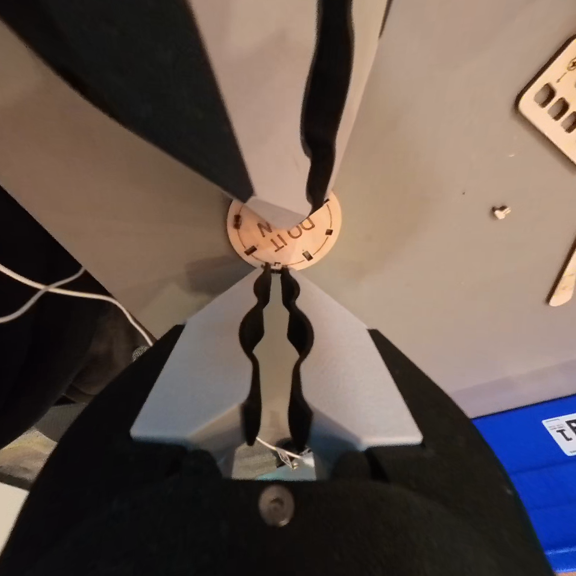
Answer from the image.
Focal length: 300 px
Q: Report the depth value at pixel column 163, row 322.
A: roughly 180 mm
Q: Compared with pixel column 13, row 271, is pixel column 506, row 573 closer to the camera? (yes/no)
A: yes
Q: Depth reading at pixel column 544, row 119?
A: roughly 122 mm
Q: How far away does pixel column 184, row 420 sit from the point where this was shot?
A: roughly 65 mm
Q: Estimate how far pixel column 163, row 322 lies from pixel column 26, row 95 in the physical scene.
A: roughly 117 mm
